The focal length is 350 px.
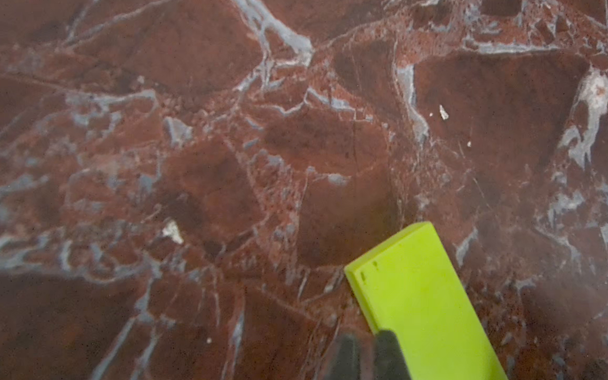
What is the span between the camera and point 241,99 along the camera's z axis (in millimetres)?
123

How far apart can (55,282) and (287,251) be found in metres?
0.061

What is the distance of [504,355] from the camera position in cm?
12.4

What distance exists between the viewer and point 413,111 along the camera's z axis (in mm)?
131

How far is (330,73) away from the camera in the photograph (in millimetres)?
128

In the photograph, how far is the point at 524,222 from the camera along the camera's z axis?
131 mm

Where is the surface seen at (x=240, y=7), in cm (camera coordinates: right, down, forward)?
(-2.2, -6.2, 12.7)

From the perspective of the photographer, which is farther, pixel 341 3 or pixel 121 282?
pixel 341 3

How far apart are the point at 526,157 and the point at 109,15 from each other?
6.32 inches

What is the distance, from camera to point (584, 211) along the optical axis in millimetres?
136

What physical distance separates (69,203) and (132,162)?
18 millimetres

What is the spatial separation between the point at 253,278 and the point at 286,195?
2.6cm

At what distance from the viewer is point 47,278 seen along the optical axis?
11.1 centimetres

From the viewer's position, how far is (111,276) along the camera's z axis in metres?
0.113

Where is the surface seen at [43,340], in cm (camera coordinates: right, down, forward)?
(-6.5, 3.5, 10.9)

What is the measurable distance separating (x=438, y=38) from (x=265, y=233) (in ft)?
0.331

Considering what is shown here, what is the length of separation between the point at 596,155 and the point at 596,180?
0.012 meters

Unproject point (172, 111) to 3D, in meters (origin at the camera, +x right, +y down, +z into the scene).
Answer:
(-0.040, -0.024, 0.120)

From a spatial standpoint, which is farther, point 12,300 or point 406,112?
point 406,112

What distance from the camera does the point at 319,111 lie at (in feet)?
0.414
